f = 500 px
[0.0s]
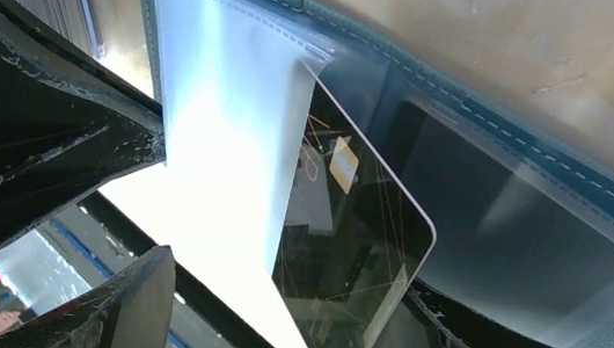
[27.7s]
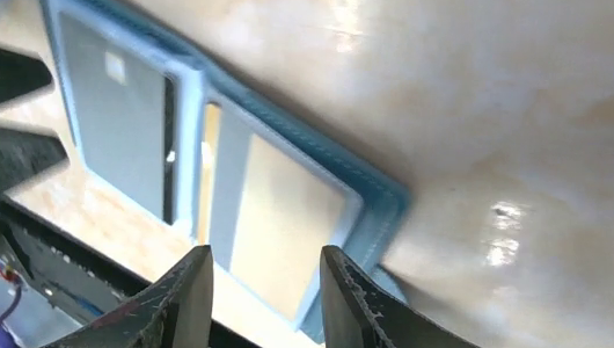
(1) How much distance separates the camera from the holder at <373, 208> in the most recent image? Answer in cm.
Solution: 14.4
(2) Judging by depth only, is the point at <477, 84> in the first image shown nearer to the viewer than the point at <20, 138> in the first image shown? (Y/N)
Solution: Y
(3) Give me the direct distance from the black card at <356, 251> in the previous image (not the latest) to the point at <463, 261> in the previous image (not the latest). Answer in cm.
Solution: 2.9
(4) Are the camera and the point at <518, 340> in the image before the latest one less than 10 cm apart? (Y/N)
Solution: Y
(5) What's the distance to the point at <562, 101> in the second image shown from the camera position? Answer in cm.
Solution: 10.5
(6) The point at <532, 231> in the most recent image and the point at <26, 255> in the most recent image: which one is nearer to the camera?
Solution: point at <532, 231> in the most recent image
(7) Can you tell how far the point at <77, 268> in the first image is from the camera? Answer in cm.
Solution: 40.6
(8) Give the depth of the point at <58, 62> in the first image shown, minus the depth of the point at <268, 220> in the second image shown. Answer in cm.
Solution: -4.9
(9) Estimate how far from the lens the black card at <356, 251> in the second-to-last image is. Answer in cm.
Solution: 12.2
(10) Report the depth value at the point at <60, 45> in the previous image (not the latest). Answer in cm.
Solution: 13.5
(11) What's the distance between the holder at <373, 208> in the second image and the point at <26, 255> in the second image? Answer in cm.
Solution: 44.3
